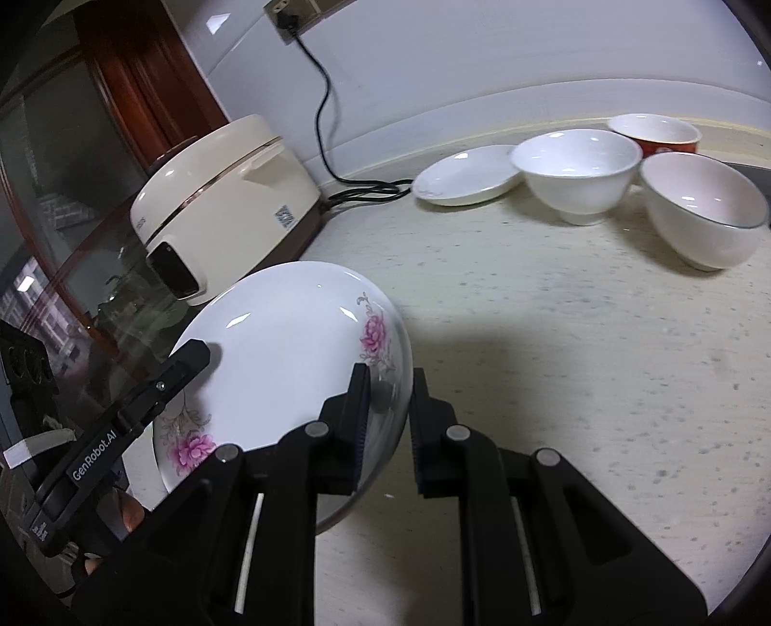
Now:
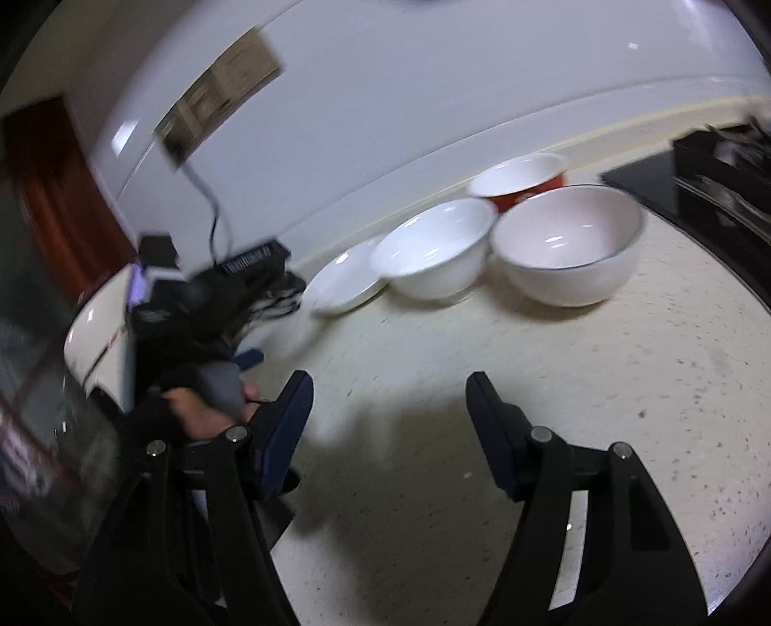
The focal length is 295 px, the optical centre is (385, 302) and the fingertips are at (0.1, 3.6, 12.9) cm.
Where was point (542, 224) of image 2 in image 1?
[680, 180]
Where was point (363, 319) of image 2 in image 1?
[480, 217]
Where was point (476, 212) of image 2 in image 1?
[621, 145]
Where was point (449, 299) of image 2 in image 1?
[578, 219]
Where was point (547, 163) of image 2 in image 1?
[683, 129]
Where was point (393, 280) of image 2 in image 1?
[529, 182]
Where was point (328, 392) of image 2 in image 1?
[437, 279]
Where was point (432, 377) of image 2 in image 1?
[556, 287]
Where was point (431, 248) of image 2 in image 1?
[566, 166]
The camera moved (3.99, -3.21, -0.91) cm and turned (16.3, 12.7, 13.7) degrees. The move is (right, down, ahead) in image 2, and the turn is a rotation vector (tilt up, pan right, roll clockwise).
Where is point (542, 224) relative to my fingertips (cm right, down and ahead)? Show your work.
Match in image 1: (680, 180)
Lens distortion: too large to triangulate
Depth ~ 19.5 cm
Right of the camera ~ 11.9 cm
Down from the camera ~ -5.9 cm
From the fingertips = (right, down, depth) - fingertips = (11.9, -5.9, 19.5) - (0.1, 3.6, 12.9) = (11.8, -9.5, 6.6) cm
Between the fingers? no
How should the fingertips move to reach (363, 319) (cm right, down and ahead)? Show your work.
Match in image 1: (480, 217)
Lens distortion: too large to triangulate
Depth ~ 29.8 cm
Right of the camera = (x - centre x) * depth / focal length = (363 - 385) * 29.8 / 295 = -2.2 cm
Down from the camera = (y - centre y) * depth / focal length = (319 - 302) * 29.8 / 295 = 1.7 cm
From the fingertips = (right, down, depth) - fingertips = (-2.2, 1.7, 29.8) - (0.1, 3.6, 12.9) = (-2.3, -1.9, 16.9) cm
Between the fingers? no
